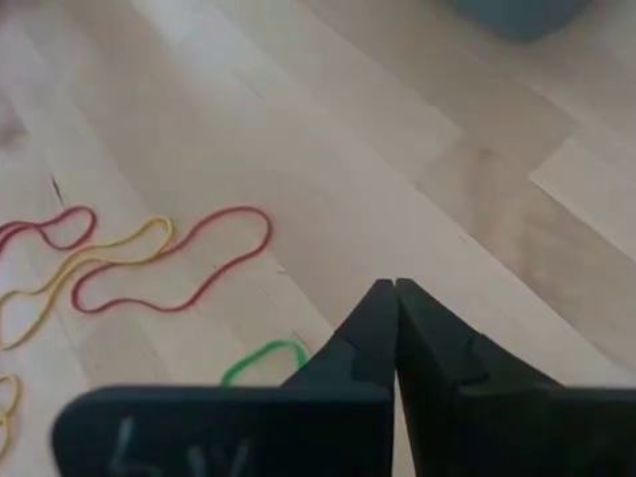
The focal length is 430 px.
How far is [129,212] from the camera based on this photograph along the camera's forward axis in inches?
12.53

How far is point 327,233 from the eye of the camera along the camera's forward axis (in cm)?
26.4

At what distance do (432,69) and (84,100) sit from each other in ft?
0.948

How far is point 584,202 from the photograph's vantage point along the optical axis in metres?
0.223

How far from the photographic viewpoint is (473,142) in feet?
0.838

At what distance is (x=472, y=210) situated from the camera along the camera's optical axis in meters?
0.241

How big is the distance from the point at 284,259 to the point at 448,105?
5.62 inches

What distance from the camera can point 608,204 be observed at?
21.9cm

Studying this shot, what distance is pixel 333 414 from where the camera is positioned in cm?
3.4

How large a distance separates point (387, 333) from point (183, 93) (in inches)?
12.60

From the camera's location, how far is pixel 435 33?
0.956 ft

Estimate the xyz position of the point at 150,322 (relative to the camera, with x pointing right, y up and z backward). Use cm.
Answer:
(-10.6, -5.3, -28.1)

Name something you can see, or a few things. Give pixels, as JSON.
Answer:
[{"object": "bands", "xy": [172, 259]}]

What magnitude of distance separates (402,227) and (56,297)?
0.243 meters

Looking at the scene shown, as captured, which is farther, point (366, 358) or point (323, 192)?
point (323, 192)

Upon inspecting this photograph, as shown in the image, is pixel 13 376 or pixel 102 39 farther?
pixel 102 39

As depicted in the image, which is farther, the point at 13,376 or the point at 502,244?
the point at 13,376

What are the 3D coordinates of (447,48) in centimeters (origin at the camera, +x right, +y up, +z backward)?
(8.8, 12.9, -28.4)
